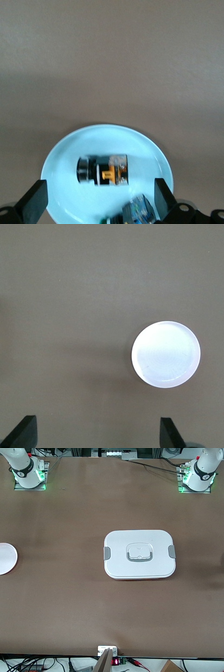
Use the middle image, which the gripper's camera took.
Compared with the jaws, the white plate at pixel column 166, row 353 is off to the right.
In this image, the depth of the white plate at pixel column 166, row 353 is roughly 58 cm.
